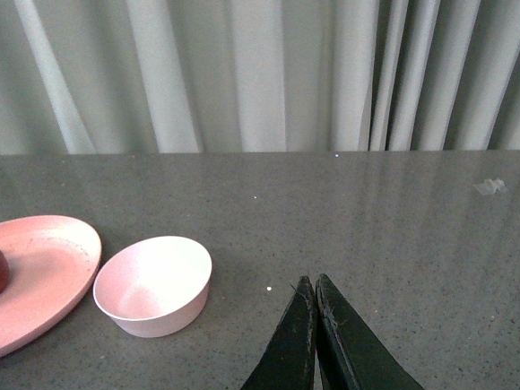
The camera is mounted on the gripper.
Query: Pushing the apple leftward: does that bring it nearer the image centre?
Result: no
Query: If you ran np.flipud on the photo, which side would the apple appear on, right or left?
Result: left
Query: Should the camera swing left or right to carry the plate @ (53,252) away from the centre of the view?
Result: right
